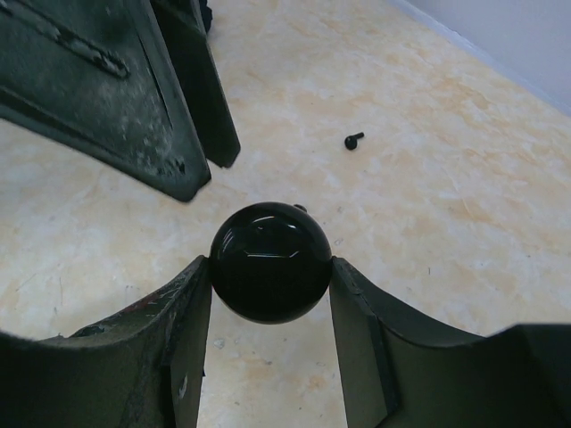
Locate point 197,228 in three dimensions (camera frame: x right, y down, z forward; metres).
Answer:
(-0.086, 0.012, 0.343)

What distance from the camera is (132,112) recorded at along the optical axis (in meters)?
0.090

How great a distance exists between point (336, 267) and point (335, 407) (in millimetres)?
187

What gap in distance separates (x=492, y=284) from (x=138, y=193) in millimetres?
362

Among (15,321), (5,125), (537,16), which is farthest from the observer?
(537,16)

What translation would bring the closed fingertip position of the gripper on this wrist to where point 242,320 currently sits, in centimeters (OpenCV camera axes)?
(-3.3, 6.9, 15.0)

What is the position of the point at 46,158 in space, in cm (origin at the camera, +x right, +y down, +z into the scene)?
(-25.9, -6.4, 37.6)

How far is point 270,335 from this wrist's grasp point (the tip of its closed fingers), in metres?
0.166

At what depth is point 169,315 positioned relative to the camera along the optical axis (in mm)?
87

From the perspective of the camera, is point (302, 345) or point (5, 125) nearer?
point (302, 345)

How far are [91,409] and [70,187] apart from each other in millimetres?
363

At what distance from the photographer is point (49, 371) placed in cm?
4.5

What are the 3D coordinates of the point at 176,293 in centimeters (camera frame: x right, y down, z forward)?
(-3.2, 2.2, 10.2)

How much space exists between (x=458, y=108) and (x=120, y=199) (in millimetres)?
433

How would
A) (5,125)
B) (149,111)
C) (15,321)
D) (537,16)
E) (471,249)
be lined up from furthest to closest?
1. (537,16)
2. (5,125)
3. (471,249)
4. (15,321)
5. (149,111)

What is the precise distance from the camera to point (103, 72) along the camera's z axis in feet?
0.281

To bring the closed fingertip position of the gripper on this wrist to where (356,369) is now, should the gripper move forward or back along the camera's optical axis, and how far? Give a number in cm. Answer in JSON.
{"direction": "back", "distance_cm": 4.2}

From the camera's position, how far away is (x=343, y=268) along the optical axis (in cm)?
13.1

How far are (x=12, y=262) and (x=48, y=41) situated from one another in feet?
1.017

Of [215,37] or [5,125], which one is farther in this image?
[215,37]

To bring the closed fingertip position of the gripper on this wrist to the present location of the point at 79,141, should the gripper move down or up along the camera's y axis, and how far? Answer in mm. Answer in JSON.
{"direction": "up", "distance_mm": 40}

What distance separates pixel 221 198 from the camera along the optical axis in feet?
1.191

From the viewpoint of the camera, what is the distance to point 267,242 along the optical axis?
0.131m

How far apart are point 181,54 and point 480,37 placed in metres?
0.552

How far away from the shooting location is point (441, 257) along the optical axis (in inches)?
13.55

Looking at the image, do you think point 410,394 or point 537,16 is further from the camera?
point 537,16

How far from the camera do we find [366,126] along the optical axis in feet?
1.426
